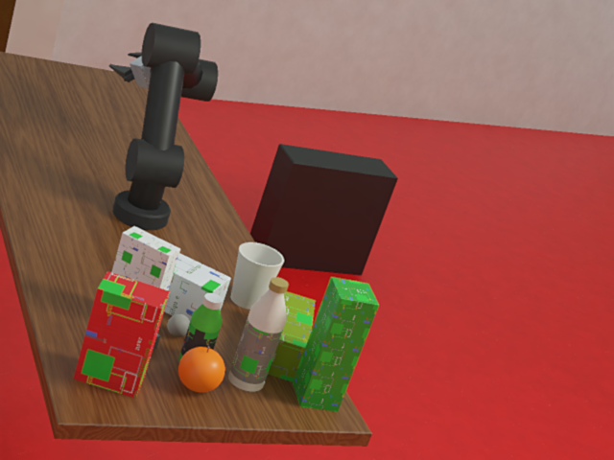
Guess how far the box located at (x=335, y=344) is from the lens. 1.85 m.
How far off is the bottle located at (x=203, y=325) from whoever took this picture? 1.86 m.
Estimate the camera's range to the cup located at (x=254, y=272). 2.10 m.
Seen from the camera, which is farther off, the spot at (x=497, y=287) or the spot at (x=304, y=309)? The spot at (x=497, y=287).
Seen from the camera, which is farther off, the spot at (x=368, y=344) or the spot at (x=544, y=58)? The spot at (x=544, y=58).
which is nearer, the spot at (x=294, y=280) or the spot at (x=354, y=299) The spot at (x=354, y=299).
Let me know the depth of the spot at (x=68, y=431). 1.68 m.
